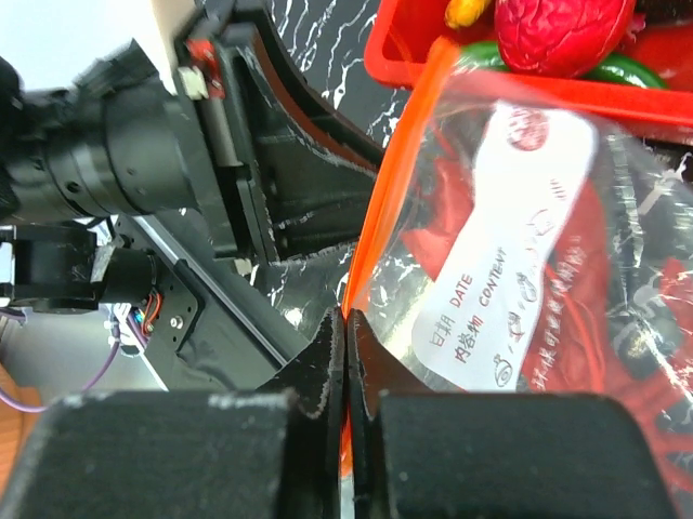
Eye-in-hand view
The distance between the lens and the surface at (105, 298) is 17.4 in.
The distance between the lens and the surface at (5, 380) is 24.6 in.
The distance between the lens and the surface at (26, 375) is 25.5 in.
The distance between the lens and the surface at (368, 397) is 3.0 in.
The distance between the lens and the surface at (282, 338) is 15.5 in.
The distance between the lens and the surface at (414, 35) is 11.1 in.
